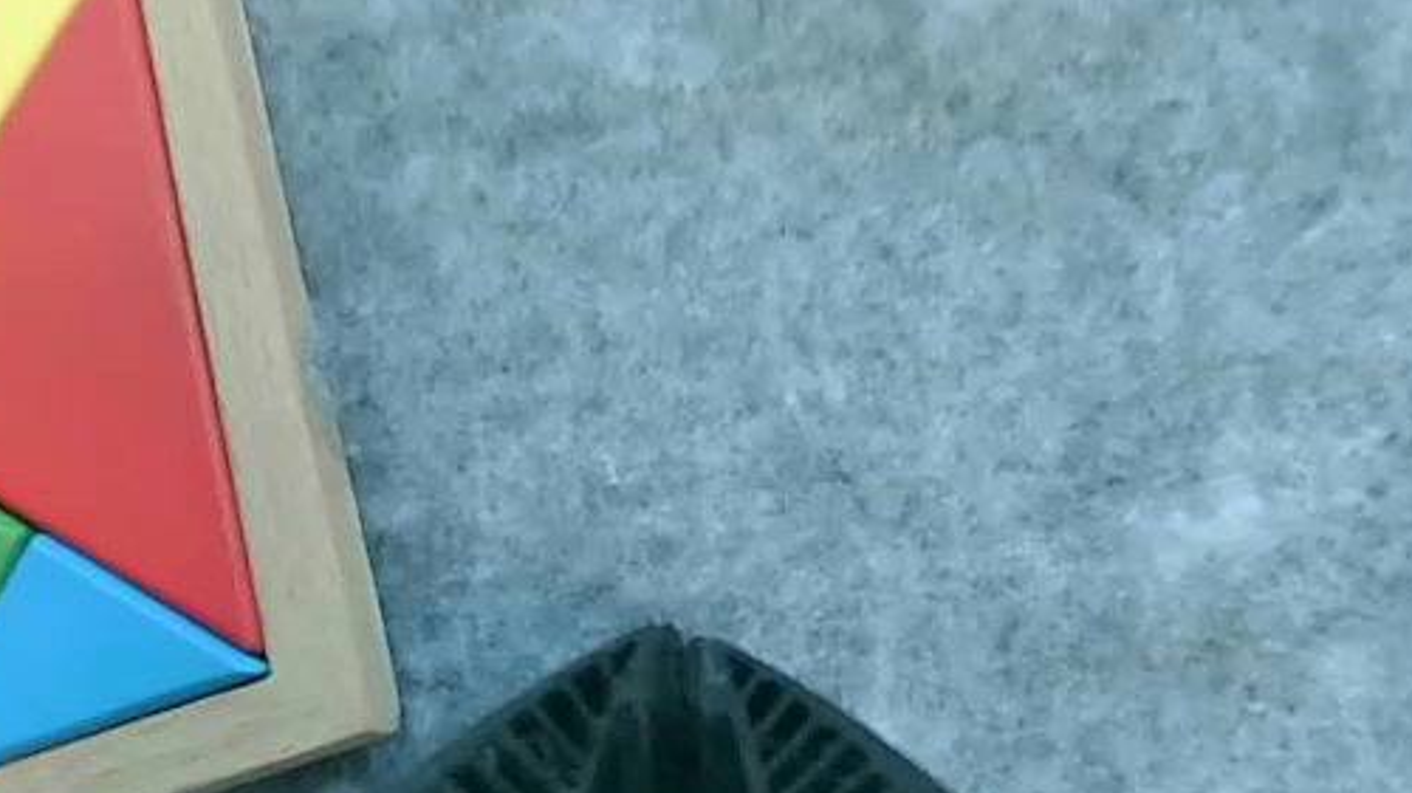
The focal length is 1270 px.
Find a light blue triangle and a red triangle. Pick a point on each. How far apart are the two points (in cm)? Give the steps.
Light blue triangle: at (72, 656), depth ≈ 14.6 cm
Red triangle: at (35, 354), depth ≈ 15.5 cm
Gap across the image ≈ 3.6 cm
Depth gap = 15.5 - 14.6 = 0.9 cm
Total distance = sqrt(gap across the image^2 + depth gap^2) = sqrt(3.6^2 + 0.9^2) = 3.7 cm
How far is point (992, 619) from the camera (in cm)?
14.1
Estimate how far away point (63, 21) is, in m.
0.166
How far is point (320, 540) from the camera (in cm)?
14.6
